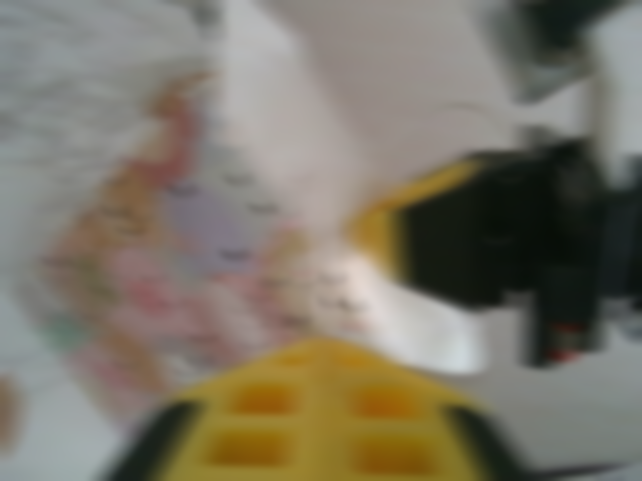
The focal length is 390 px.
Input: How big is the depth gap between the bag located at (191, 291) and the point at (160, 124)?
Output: 34 millimeters
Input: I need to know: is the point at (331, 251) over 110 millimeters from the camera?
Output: yes
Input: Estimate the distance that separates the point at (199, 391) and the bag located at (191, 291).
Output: 132 millimeters
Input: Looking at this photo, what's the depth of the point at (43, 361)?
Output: 300 millimeters
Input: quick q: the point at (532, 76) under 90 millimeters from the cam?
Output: no
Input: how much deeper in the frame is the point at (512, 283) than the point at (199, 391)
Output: 91 millimeters
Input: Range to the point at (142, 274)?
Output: 206 millimeters
